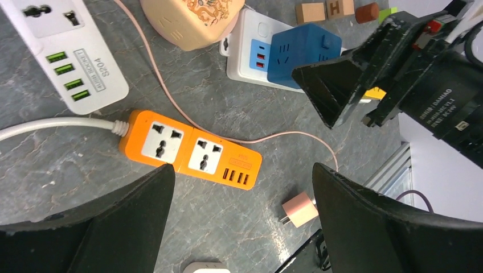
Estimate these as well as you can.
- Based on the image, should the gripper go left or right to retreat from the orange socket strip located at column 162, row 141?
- Right
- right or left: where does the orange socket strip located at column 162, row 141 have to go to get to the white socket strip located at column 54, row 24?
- Left
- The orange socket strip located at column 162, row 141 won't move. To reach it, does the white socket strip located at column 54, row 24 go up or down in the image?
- Down
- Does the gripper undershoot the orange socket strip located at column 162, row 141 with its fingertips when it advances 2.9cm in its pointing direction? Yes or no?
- Yes
